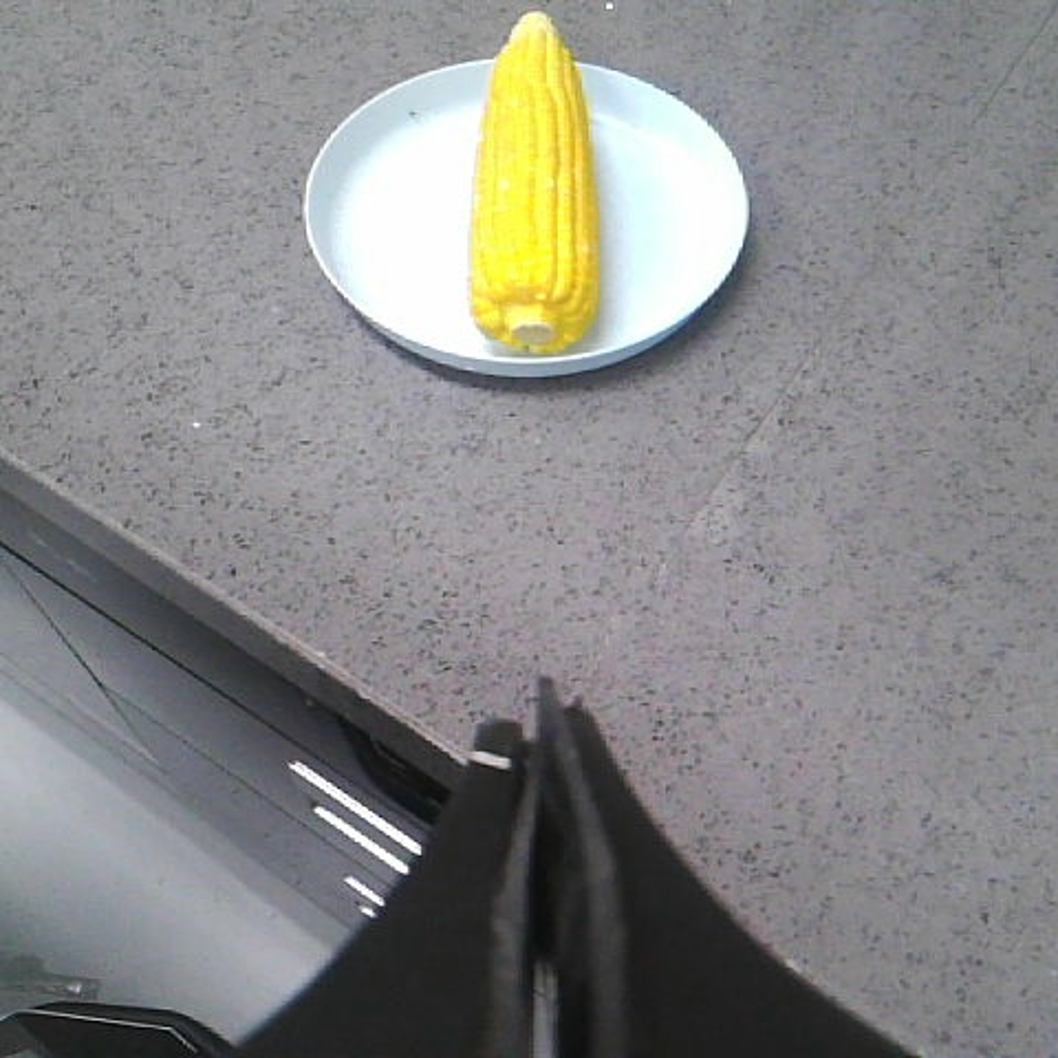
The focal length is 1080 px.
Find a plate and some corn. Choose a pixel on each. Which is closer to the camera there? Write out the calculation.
Plate: at (393, 170), depth ≈ 48.4 cm
Corn: at (536, 197), depth ≈ 41.3 cm
Depths: 41.3 < 48.4
Closer: corn
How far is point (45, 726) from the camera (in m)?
1.247
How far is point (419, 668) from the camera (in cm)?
35.7
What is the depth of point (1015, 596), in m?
0.374
